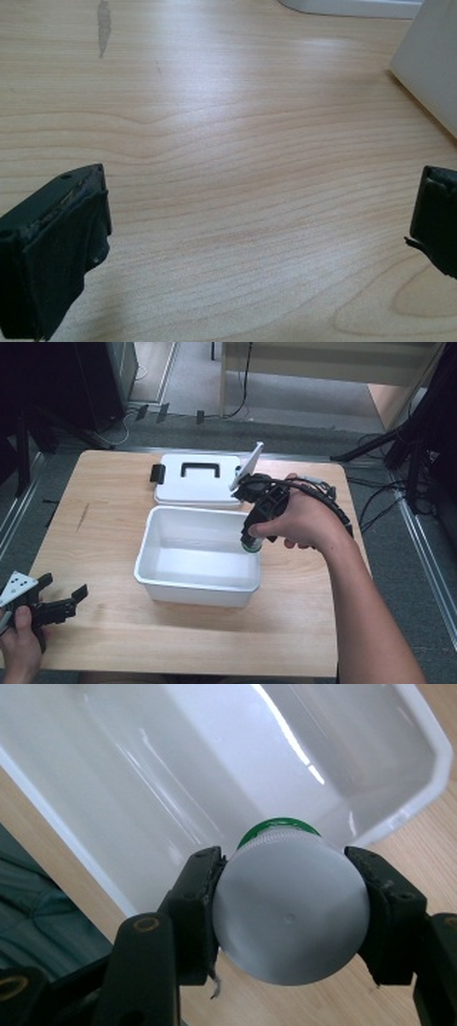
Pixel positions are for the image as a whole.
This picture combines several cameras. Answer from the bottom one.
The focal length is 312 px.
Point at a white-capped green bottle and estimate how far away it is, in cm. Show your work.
Pixel: (290, 908)
Opposite edges: (238, 966), (337, 850)
Span in the image = √((337 - 238)² + (966 - 850)²) = 153 px
Actual span ≈ 4.0 cm
Depth = focal length × actual span / span in the image = 312 × 4.0 / 153 = 8.2 cm
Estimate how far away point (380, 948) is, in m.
0.075
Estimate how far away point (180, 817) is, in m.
0.282
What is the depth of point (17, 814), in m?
0.295
